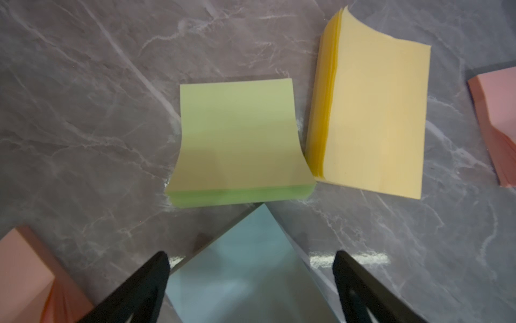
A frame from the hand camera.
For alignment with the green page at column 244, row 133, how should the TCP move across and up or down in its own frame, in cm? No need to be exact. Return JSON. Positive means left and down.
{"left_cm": 1, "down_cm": -5}
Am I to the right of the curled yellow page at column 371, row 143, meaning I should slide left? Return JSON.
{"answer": false}
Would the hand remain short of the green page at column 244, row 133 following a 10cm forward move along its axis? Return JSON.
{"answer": false}
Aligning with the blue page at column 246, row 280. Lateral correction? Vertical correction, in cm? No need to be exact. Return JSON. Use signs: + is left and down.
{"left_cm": 0, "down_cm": 2}
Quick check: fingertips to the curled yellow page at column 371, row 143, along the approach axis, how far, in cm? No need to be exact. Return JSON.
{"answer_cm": 5}
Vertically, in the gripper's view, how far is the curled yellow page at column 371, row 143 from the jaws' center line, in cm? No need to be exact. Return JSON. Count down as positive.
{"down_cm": -4}
